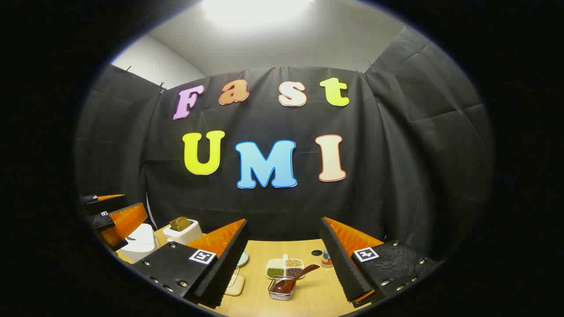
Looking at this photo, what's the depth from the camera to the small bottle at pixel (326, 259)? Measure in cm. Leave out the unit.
40.0

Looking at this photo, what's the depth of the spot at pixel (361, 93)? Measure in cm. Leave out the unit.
89.1

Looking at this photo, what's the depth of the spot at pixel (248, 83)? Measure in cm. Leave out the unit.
88.7

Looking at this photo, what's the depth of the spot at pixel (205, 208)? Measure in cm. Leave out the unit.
79.3

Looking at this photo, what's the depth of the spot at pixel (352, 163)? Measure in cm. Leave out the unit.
82.8

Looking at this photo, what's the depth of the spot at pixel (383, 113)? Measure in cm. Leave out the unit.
79.0

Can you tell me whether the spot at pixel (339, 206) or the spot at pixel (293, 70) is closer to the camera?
spot at pixel (339, 206)

